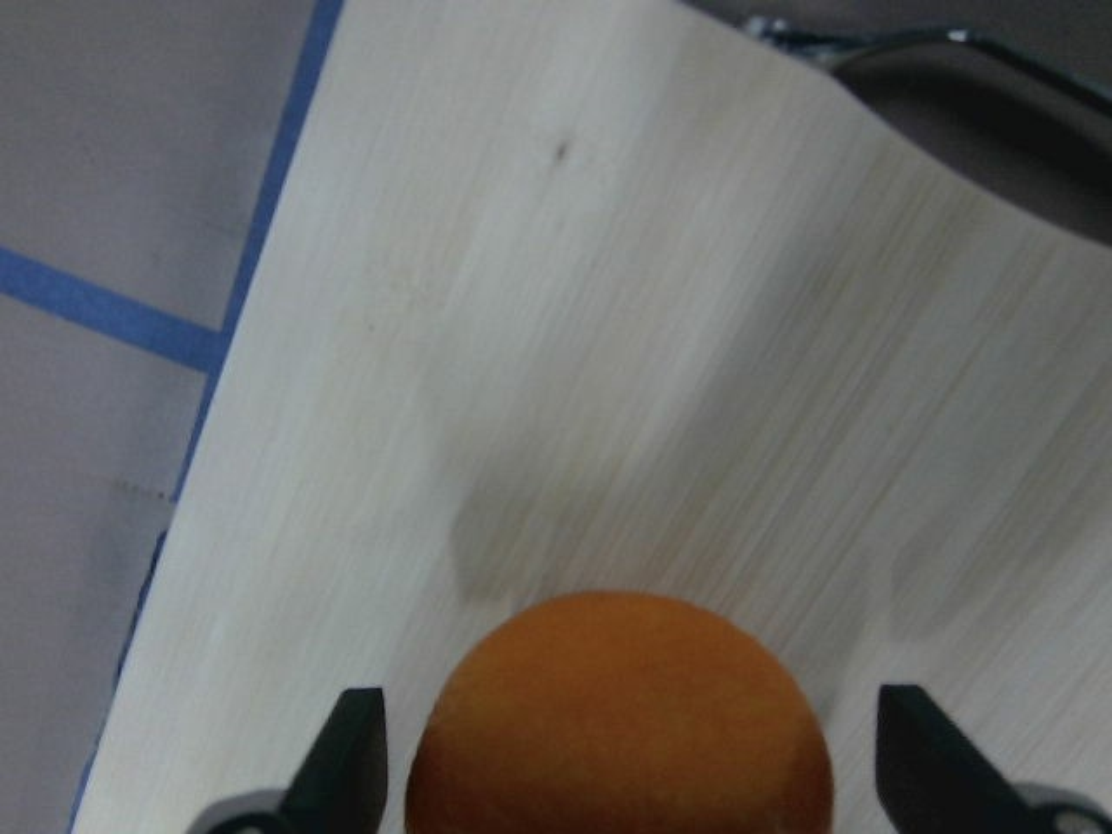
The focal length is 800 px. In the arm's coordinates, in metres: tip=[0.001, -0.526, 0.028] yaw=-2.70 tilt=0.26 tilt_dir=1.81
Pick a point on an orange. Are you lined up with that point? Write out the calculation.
Orange: pixel (608, 713)
Where the gripper would land: (621, 674)
Error right in the picture ≈ -0.003 m
Error up in the picture ≈ 0.029 m, ignoring height (the point only appears below the landing spot because of the viewpoint)
Picture right, in the arm's axes = (cos(yaw), sin(yaw)) = (cos(-2.70), sin(-2.70)) = (-0.904, -0.427)
Picture up, in the arm's axes = (-sin(yaw), cos(yaw)) = (0.427, -0.904)
Move = error right × picture right + error up × picture up = -0.003 × (-0.904, -0.427) + 0.029 × (0.427, -0.904) = (0.015, -0.025) m
New position = tip + move = (0.001, -0.526) + (0.015, -0.025) = (0.016, -0.551) m
Distance to move = √(0.015² + (-0.025)²) = 0.029 m
Lined up (within 0.02 m)? 0.029 ≥ 0.02, so no
